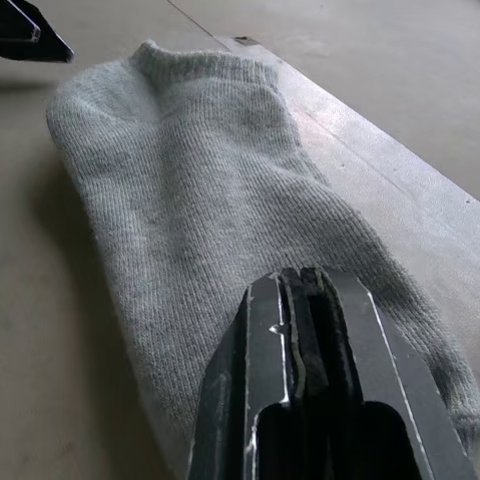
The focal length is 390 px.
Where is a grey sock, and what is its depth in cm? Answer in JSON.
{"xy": [205, 195], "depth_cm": 11.9}
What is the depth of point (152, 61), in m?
0.17
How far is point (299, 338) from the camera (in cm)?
6.8
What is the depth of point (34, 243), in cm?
12.2
